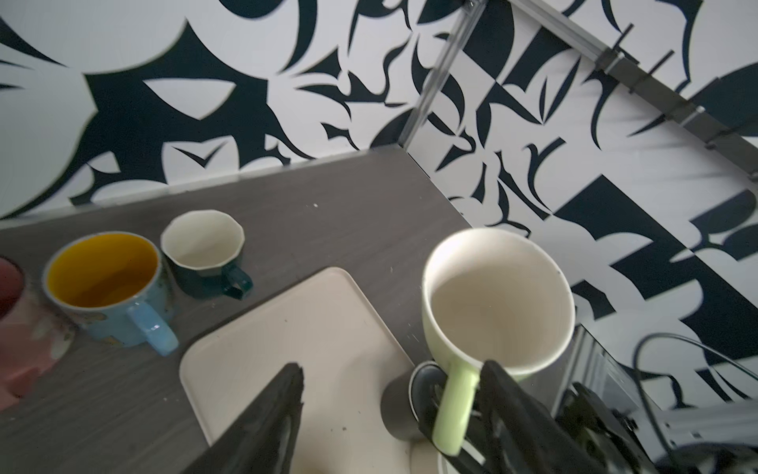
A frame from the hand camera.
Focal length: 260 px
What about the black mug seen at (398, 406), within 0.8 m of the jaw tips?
Yes.
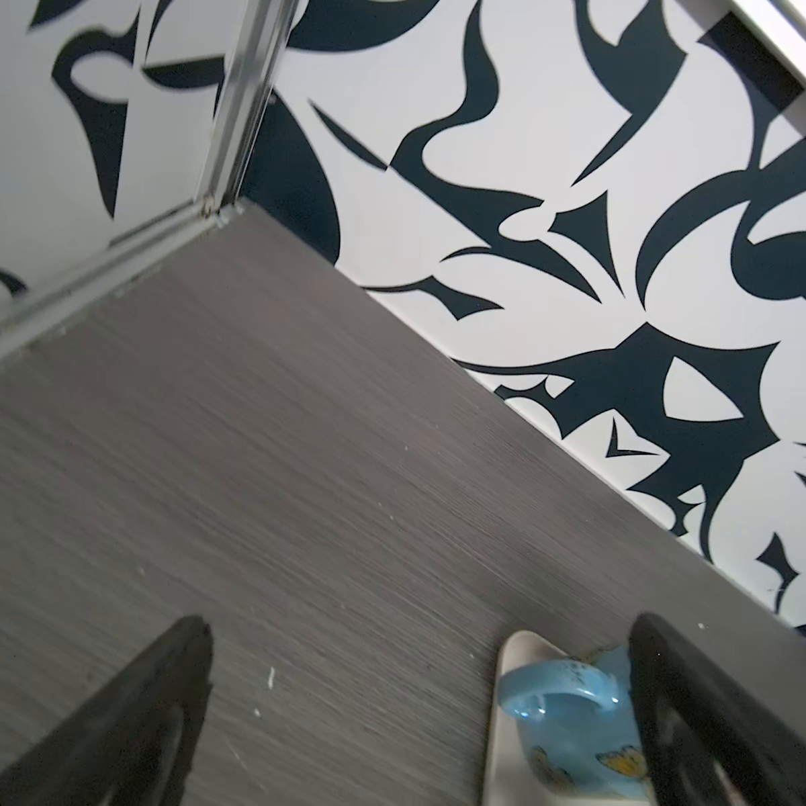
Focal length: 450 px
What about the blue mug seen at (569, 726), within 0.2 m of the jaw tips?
No.
